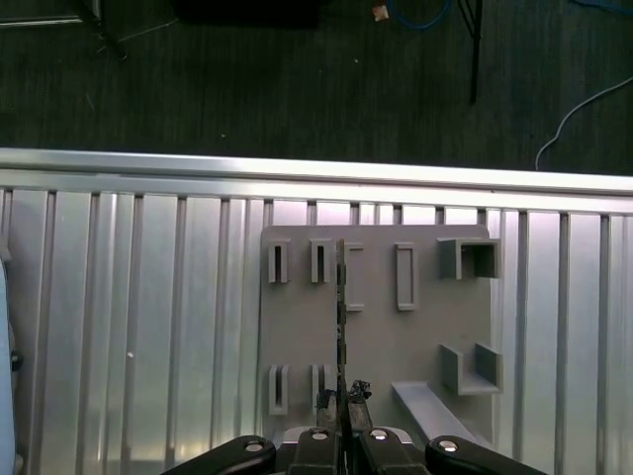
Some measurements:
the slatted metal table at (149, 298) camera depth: 0.353m
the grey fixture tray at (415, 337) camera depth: 0.352m
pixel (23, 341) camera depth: 0.348m
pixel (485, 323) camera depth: 0.354m
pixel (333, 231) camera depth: 0.353m
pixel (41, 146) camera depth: 1.161m
